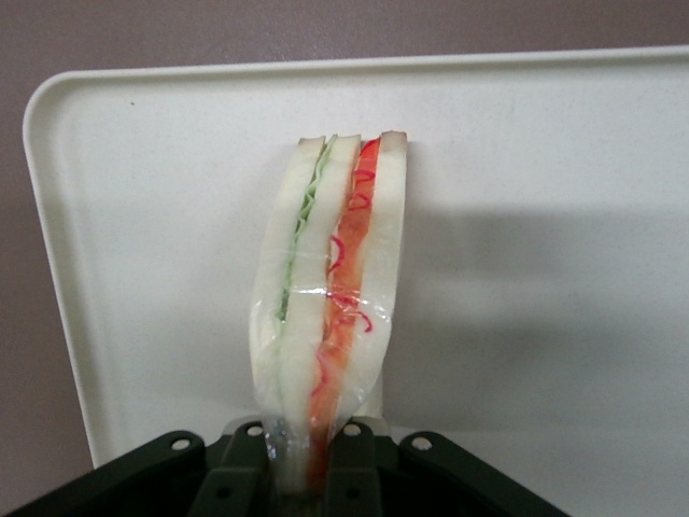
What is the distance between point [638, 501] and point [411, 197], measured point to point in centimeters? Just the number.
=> 20.6
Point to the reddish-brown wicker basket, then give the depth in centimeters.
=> not in the image
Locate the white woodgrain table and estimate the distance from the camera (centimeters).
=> white woodgrain table not found
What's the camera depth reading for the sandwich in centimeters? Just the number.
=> 14.2
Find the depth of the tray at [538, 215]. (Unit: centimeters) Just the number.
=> 19.2
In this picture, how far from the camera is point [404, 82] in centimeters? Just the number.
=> 18.5
